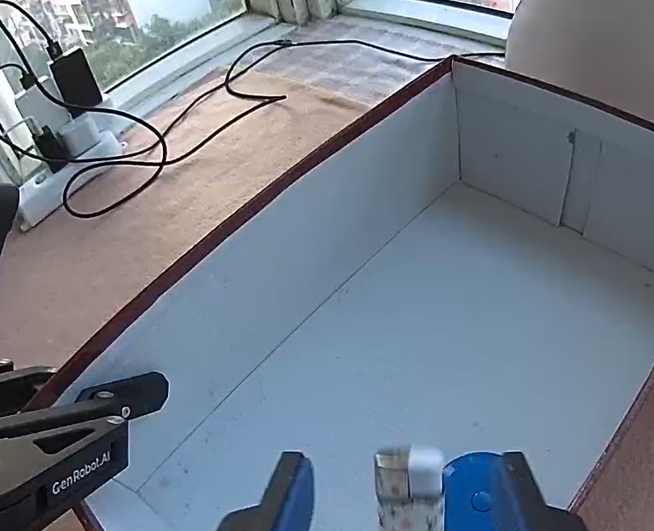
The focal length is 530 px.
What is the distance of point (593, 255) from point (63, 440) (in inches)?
11.97

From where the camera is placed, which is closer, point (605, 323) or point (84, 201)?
point (605, 323)

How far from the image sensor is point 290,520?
0.303 feet

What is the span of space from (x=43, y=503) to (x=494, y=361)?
22.7 centimetres

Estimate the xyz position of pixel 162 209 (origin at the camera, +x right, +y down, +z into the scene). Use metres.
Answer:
(-0.140, -0.050, 0.431)

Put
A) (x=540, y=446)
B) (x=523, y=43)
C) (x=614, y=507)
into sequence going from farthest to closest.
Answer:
(x=523, y=43)
(x=540, y=446)
(x=614, y=507)

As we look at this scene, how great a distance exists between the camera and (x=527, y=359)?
0.873ft

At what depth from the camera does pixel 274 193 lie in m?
0.25

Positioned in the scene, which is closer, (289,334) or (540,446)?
(540,446)

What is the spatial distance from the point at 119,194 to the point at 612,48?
428 mm

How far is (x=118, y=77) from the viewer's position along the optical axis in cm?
59.0

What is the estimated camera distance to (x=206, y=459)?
26.7 cm

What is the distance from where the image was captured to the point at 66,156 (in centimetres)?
47.5

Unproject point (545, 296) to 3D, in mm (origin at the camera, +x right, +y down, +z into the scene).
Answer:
(127, 16, 290)

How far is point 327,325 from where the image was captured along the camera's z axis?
0.31 metres

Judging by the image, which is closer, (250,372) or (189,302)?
(189,302)

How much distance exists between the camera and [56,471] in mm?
138

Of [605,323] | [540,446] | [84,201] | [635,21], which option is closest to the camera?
[540,446]

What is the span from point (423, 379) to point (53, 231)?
37.7cm

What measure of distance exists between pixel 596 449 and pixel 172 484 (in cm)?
22.4

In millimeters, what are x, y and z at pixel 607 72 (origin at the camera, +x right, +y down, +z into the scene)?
(196, -147, 325)

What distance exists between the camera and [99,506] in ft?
0.57

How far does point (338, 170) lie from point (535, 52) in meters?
0.21
